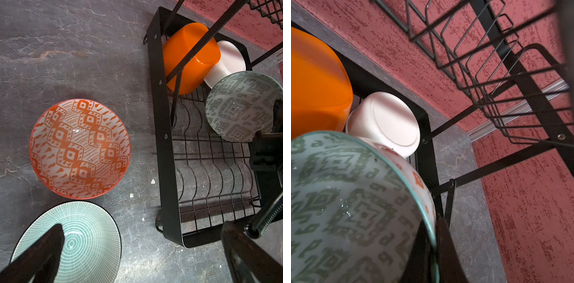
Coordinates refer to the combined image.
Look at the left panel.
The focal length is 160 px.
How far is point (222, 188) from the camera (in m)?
0.37
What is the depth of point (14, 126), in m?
0.23
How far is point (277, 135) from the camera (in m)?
0.19
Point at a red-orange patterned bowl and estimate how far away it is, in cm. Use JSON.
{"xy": [80, 148], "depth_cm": 23.7}
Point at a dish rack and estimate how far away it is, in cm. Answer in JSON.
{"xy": [163, 122], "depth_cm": 27.9}
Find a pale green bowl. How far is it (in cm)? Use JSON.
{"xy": [87, 239], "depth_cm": 22.5}
